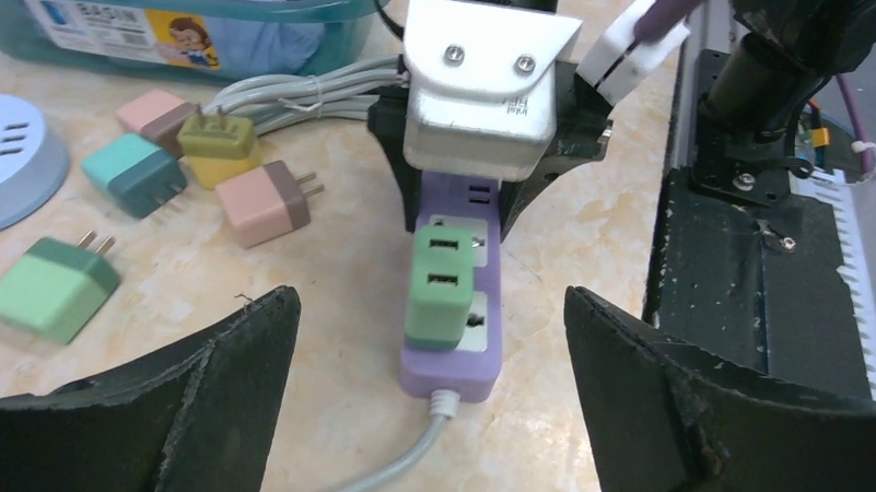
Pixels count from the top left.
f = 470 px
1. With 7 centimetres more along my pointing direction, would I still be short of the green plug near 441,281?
no
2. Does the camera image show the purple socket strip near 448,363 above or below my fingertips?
below
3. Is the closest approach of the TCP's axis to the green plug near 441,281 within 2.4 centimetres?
no
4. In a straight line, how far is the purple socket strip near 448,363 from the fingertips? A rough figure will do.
roughly 8 centimetres
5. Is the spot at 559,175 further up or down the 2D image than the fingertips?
up
